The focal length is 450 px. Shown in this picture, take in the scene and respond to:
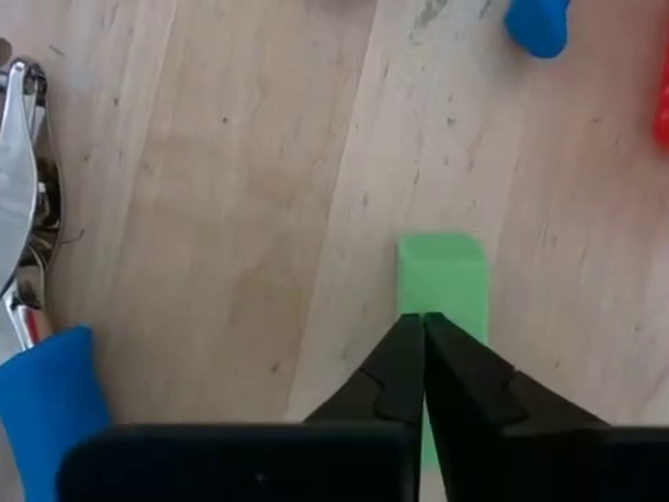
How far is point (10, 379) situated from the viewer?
9.6 cm

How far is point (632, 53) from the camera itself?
11.3 cm

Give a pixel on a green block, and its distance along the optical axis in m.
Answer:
(443, 275), 0.096 m

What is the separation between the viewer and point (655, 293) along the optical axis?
0.114 m

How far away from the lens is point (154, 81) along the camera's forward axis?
0.107 metres

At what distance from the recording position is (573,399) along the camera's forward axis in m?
0.113

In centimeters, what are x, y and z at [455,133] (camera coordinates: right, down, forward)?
(3.0, -2.9, 11.0)

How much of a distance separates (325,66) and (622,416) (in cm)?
12.0

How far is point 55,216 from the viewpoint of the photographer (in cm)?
10.6

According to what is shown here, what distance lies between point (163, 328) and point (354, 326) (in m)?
0.044

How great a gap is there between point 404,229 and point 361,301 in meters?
0.021

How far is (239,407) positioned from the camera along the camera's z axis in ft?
0.359

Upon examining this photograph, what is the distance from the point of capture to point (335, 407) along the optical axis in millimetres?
62

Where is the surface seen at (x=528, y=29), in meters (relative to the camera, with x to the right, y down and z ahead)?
(0.048, -0.054, 0.106)

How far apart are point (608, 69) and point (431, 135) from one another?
0.053 m
